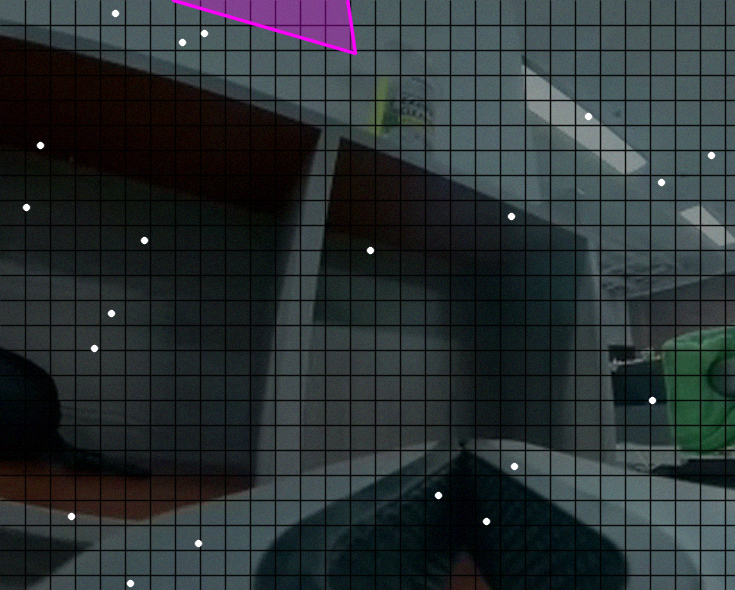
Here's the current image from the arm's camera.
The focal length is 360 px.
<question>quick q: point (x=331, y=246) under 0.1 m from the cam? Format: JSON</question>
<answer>{"value": false}</answer>
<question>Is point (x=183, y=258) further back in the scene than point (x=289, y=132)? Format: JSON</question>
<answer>{"value": true}</answer>
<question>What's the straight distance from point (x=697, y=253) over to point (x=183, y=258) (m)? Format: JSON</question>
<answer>{"value_m": 5.395}</answer>
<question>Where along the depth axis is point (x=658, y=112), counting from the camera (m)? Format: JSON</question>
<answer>{"value_m": 1.751}</answer>
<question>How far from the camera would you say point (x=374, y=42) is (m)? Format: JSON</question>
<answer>{"value_m": 0.420}</answer>
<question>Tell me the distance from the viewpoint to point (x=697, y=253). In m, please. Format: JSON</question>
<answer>{"value_m": 3.481}</answer>
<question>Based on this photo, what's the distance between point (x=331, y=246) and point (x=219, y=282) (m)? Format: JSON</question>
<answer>{"value_m": 0.103}</answer>
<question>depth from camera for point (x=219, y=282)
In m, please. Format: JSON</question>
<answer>{"value_m": 0.288}</answer>
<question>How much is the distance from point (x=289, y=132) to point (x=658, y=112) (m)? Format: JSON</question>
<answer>{"value_m": 2.706}</answer>
